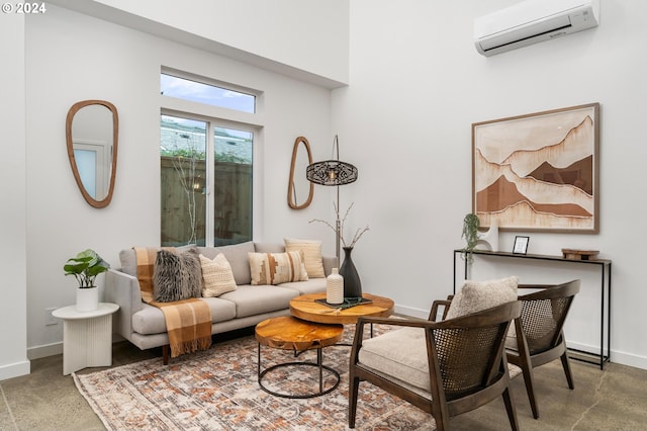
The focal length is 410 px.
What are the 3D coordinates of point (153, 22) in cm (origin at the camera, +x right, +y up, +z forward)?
(-157, 177, 374)

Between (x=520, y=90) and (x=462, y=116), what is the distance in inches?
24.0

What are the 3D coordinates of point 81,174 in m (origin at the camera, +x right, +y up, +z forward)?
(-2.13, 0.36, 3.56)

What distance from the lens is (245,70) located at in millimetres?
4719

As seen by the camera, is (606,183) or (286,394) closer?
(286,394)

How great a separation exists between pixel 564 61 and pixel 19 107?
447 cm

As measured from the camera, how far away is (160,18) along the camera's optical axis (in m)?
3.75

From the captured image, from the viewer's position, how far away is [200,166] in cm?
450

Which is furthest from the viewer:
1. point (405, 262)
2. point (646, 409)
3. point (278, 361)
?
point (405, 262)

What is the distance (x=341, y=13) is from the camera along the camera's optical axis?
537 centimetres

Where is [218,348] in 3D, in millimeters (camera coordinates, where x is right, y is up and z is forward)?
(-925, -1175, 3586)

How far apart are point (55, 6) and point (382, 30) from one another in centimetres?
346

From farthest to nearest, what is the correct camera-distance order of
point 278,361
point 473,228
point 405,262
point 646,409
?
point 405,262 → point 473,228 → point 278,361 → point 646,409

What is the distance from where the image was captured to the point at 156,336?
3.08m

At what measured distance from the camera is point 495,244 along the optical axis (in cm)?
399

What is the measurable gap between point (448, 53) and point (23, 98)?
396cm

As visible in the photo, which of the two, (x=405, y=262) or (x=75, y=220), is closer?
(x=75, y=220)

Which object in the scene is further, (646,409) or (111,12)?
(111,12)

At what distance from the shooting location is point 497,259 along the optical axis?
409 cm

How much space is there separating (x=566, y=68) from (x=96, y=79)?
422 cm

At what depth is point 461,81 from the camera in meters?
4.35

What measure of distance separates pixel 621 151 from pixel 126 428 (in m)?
4.09

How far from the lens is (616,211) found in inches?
133
